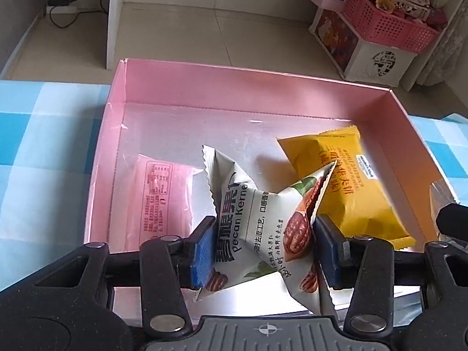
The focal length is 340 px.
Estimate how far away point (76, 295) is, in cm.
6.3
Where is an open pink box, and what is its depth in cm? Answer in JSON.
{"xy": [255, 87], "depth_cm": 29.0}
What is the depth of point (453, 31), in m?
0.958
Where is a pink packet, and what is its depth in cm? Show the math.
Pixel: (160, 195)
Endpoints: (129, 201), (192, 210)
Size in the image = √((192 − 129)² + (210 − 201)²) = 64 px
Physical size ≈ 3.7 cm
Depth = focal length × physical size / size in the image = 340 × 3.7 / 64 = 19.7 cm
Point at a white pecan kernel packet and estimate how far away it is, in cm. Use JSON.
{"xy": [269, 227], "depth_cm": 12.5}
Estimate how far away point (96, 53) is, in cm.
79.9
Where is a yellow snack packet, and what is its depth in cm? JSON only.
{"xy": [354, 190], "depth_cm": 21.2}
